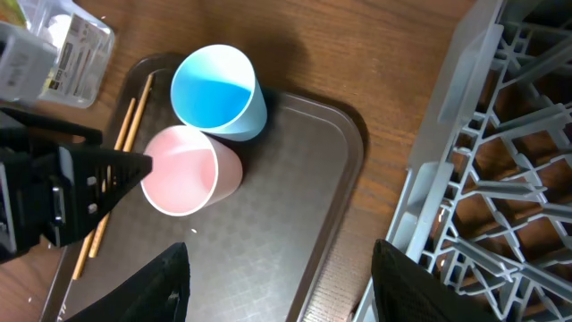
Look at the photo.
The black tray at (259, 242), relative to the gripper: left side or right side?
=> Pretty sure it's left.
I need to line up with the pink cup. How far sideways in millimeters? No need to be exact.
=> Roughly 99 millimetres left for the pink cup.
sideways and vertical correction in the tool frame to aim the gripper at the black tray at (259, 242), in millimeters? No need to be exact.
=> Go 27 millimetres left and 140 millimetres down.
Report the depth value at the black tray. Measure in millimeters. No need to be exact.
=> 312 millimetres from the camera.
